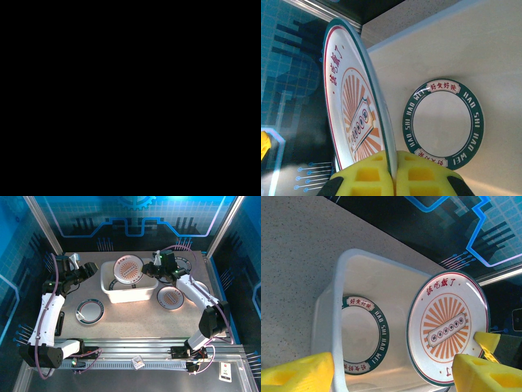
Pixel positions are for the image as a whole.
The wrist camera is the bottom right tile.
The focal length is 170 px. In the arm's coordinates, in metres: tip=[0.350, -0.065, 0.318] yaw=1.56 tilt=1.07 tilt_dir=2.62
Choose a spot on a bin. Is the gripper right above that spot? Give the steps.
Bin: pixel (338, 300)
Going straight down, the gripper lands at: (282, 367)
Offset right in the picture ≈ 0.015 m
Offset up in the picture ≈ 0.080 m
Picture right, in the arm's axes = (cos(yaw), sin(yaw)) = (cos(1.56), sin(1.56)) = (0.011, 1.000)
Picture up, in the arm's axes = (-sin(yaw), cos(yaw)) = (-1.000, 0.011)
Move = offset right * picture right + offset up * picture up = 0.015 * (0.011, 1.000) + 0.080 * (-1.000, 0.011) = (-0.080, 0.016) m
New position = tip + move = (0.350, -0.065) + (-0.080, 0.016) = (0.270, -0.049) m
Length of the move = sqrt((-0.080)^2 + 0.016^2) = 0.082 m
Lined up (within 0.02 m)? 0.082 >= 0.02, so no
